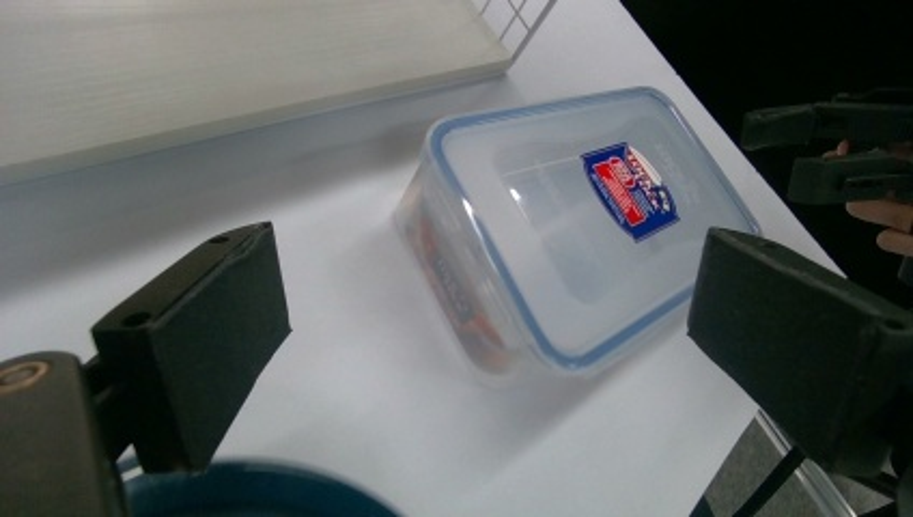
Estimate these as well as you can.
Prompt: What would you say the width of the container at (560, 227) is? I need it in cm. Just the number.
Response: 12.3

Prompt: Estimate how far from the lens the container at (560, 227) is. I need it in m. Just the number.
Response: 0.207

